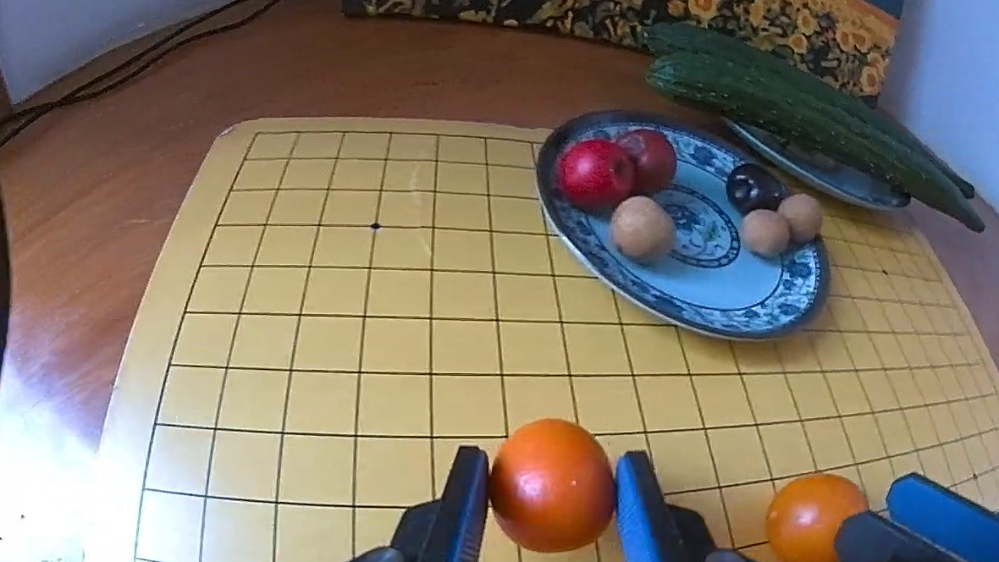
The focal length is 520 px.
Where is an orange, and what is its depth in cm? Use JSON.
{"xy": [553, 484], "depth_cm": 11.1}
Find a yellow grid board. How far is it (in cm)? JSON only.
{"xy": [367, 344], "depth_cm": 16.7}
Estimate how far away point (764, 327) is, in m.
0.196
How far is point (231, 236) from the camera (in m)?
0.178
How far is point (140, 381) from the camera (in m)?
0.137
